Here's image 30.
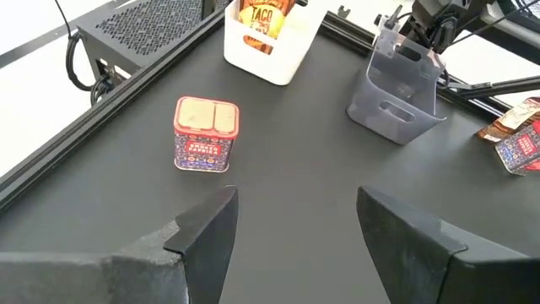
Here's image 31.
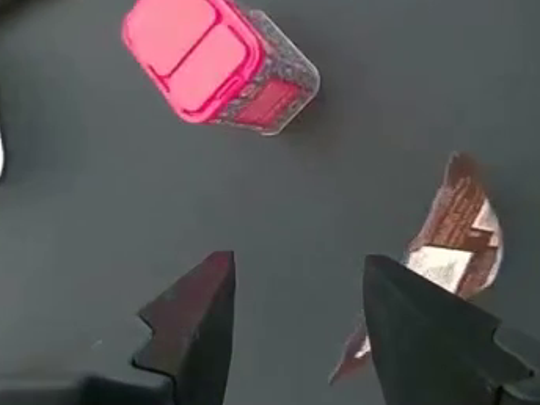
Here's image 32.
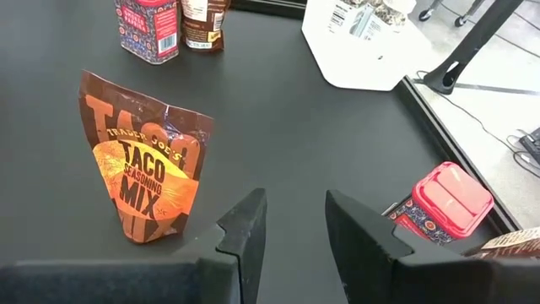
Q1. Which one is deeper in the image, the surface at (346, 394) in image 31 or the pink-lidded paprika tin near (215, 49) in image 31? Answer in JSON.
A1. {"value": "surface at (346, 394) in image 31"}

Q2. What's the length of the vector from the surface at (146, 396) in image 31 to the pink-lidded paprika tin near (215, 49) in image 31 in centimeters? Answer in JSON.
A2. {"value_cm": 18.0}

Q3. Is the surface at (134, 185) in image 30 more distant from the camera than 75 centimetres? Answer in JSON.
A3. {"value": false}

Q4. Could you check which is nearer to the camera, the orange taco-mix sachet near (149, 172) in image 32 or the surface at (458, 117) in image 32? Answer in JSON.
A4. {"value": "orange taco-mix sachet near (149, 172) in image 32"}

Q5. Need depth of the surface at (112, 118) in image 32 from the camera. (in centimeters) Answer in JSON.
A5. {"value_cm": 15.6}

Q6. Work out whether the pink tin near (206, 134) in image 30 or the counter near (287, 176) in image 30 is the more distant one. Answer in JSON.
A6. {"value": "counter"}

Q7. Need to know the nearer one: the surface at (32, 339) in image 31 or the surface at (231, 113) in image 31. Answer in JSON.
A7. {"value": "surface at (231, 113) in image 31"}

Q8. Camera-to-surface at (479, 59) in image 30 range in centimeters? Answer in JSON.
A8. {"value_cm": 74.3}

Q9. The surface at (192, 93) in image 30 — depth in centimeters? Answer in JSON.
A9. {"value_cm": 40.9}

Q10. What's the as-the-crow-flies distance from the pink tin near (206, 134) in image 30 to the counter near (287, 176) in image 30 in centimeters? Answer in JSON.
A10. {"value_cm": 13.8}

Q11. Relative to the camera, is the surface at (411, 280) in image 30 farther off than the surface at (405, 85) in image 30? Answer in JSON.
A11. {"value": false}

